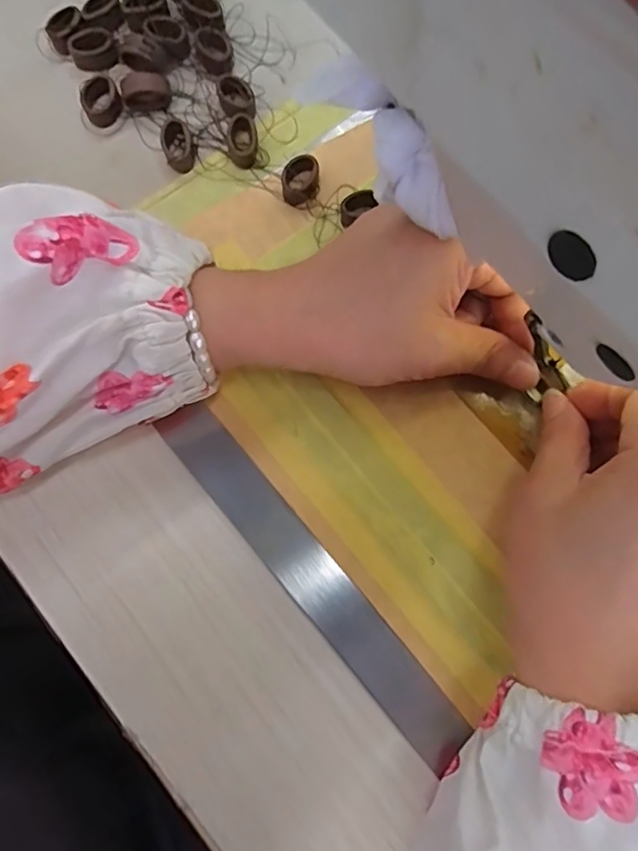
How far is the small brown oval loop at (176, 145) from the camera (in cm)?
25.8
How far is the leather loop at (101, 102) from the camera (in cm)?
25.9
